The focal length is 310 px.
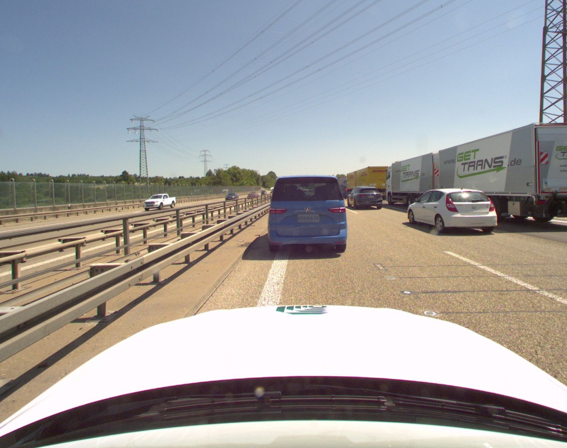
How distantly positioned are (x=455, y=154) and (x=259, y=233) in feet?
38.1

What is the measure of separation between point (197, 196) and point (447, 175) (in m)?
62.8

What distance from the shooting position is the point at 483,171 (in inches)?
515

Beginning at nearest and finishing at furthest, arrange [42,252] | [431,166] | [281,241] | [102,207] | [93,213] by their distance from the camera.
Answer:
[42,252] → [281,241] → [431,166] → [93,213] → [102,207]

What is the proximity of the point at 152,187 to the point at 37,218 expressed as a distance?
22.1m

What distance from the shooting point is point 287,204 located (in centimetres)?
699

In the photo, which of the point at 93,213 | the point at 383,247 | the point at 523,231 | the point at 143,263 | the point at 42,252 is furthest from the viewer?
the point at 93,213

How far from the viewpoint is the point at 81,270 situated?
6.36m

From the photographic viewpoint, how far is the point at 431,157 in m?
18.0

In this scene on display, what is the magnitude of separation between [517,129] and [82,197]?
38.7 metres

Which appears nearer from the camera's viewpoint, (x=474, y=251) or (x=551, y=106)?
(x=474, y=251)

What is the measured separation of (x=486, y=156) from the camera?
1280 centimetres

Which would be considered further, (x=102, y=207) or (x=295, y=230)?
(x=102, y=207)

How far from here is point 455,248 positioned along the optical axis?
300 inches

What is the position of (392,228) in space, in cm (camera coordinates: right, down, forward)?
(416, 14, 1171)

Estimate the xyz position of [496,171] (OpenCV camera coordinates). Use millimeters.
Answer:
(8803, -2151, 12256)

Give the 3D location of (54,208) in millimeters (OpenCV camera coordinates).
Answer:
(-21853, -1585, 30829)

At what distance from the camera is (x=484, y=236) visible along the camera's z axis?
931cm

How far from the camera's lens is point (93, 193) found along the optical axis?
120ft

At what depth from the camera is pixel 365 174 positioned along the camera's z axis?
38229 mm

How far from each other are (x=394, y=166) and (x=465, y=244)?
18.9m

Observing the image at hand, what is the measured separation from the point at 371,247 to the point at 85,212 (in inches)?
1418

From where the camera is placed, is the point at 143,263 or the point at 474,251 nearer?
the point at 143,263
